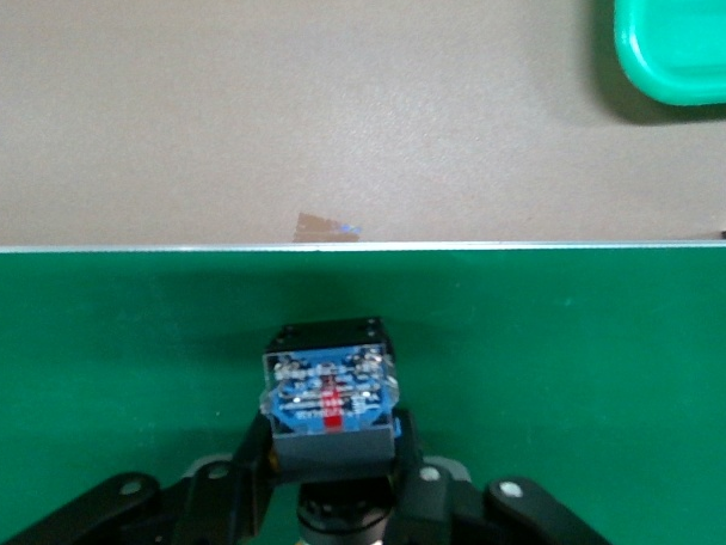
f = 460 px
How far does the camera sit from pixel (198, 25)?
Pixel (198, 25) sits about 20.4 centimeters away.
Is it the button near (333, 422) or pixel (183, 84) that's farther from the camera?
Pixel (183, 84) is further.
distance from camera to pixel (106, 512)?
The depth is 10.1 centimeters.
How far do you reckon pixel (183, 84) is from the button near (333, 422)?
16.6 centimeters
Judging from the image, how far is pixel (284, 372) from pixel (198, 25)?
Estimated: 16.4 centimeters.
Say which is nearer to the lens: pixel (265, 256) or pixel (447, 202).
Pixel (265, 256), by the look of it.
